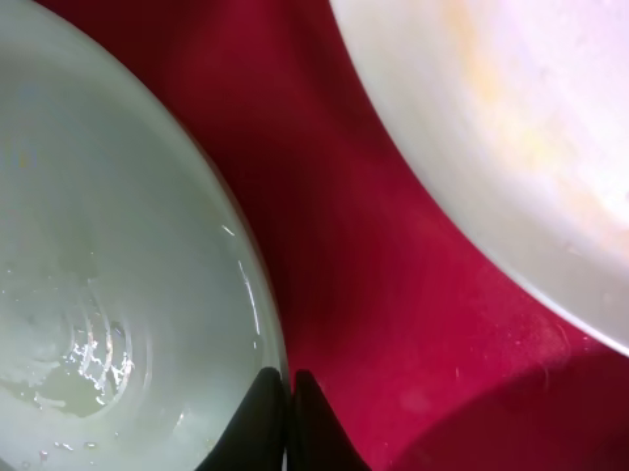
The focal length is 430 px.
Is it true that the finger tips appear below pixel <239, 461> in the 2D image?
no
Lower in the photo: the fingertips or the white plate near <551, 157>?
the fingertips
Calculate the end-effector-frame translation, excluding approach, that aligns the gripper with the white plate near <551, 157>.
right by 49 millimeters and up by 52 millimeters
